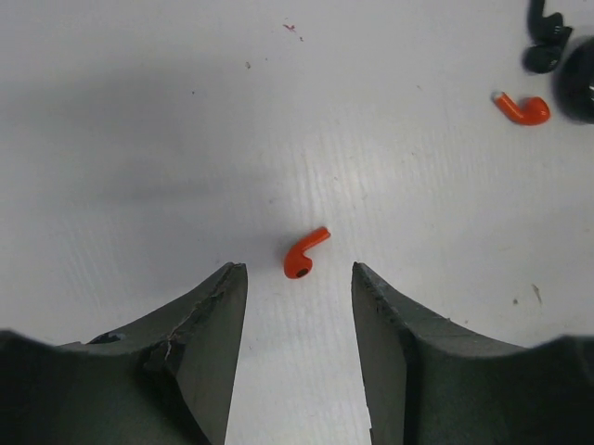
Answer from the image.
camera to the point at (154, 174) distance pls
It's 6.9 inches away.
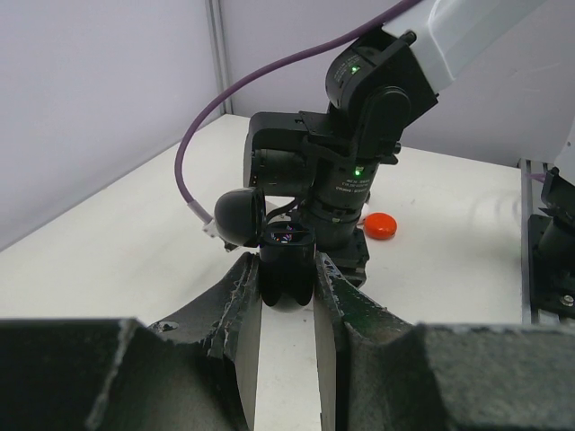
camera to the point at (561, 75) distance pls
It's 24.4 inches away.
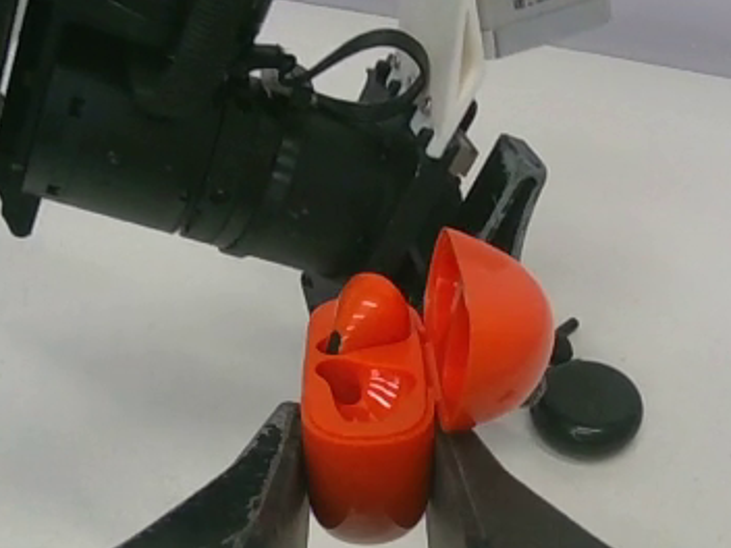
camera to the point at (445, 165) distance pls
It's 9.8 inches away.
